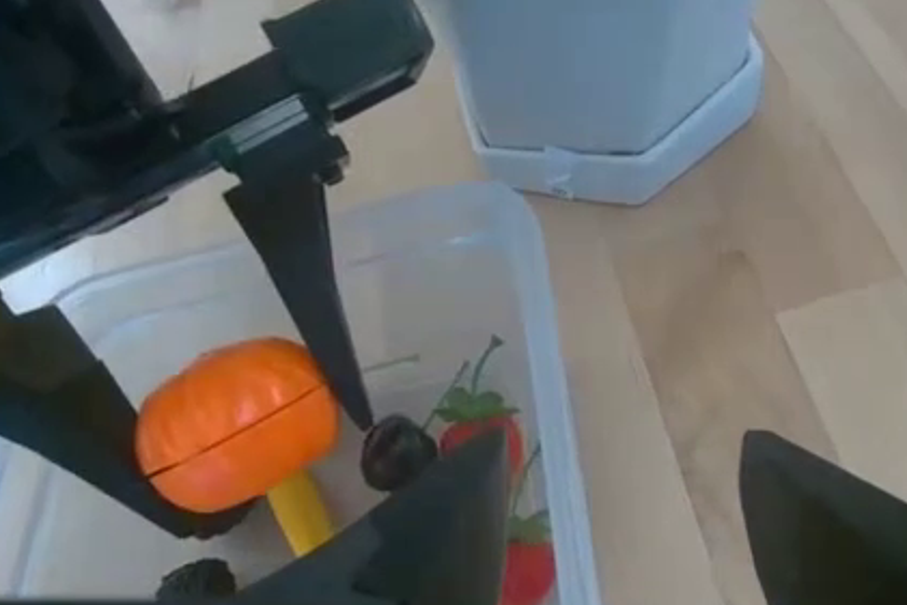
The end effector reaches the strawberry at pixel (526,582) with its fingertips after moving 2 cm left, 7 cm down and 7 cm forward.
